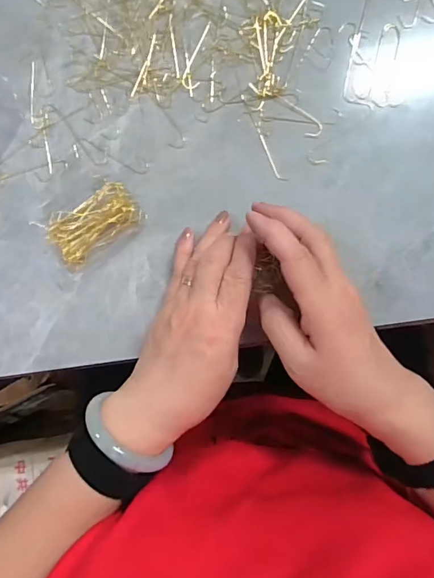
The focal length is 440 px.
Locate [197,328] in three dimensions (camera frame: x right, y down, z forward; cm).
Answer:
(-1.3, 2.6, 29.3)

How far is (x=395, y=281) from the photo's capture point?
33.8cm

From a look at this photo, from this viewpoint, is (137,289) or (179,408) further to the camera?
(137,289)

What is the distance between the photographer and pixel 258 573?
23.4 centimetres

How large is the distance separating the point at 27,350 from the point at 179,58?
260 mm

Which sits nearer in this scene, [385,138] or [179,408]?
[179,408]

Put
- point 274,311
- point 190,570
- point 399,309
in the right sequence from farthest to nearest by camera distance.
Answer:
1. point 399,309
2. point 274,311
3. point 190,570

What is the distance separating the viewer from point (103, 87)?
1.169 ft

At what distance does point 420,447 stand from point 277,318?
0.117 m

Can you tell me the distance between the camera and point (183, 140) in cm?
35.0

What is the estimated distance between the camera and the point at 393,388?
277 mm

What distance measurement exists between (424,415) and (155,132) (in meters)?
0.280

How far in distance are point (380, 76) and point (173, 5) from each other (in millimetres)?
172

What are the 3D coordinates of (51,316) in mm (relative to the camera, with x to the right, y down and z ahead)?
(-132, 22, 354)

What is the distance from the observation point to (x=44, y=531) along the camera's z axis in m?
0.300

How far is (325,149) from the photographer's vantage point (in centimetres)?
34.2

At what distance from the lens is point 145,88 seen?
0.353 meters

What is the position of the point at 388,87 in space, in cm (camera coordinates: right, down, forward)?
(13.2, -15.5, 34.1)

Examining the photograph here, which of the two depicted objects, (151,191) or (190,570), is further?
(151,191)

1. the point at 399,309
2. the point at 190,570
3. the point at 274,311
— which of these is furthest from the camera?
the point at 399,309

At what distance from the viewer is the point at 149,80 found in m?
0.352

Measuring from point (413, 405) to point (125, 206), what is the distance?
24.0 centimetres

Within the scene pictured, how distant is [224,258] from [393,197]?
14.2 cm
